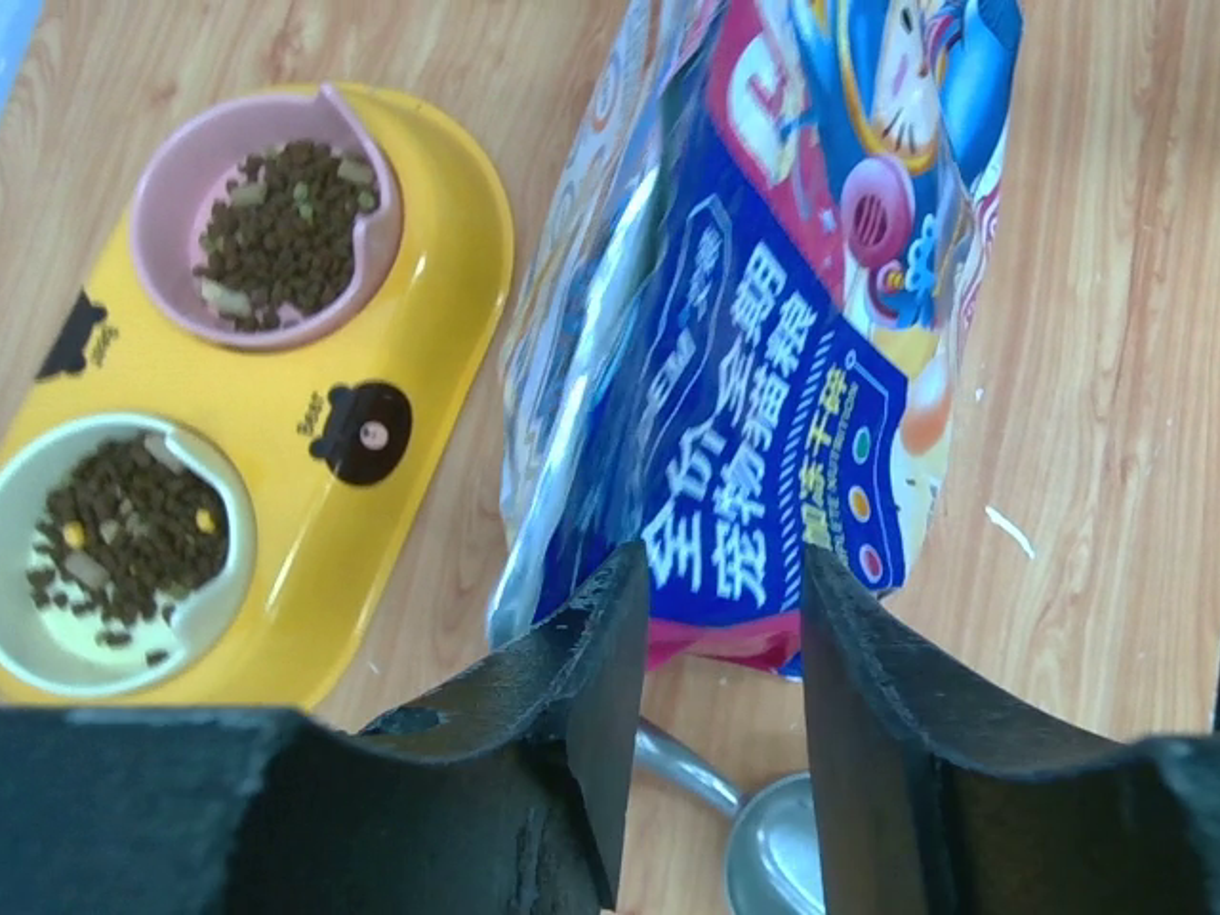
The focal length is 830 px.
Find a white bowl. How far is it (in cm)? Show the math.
Location: (35, 639)
Opposite edges: (0, 663), (214, 449)
Size in pixels = √((214 - 0)² + (663 - 449)²) = 303 px
Physical size ≈ 13.2 cm
Distance from the camera = focal length · physical size / size in pixels = 830 · 13.2 / 303 = 36.2 cm
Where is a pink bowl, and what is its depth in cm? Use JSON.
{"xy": [260, 122], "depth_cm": 41.2}
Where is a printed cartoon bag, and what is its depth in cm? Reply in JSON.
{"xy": [748, 305], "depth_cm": 19.3}
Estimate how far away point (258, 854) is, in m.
0.031
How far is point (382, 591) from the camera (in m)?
0.415
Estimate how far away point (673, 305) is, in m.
0.167
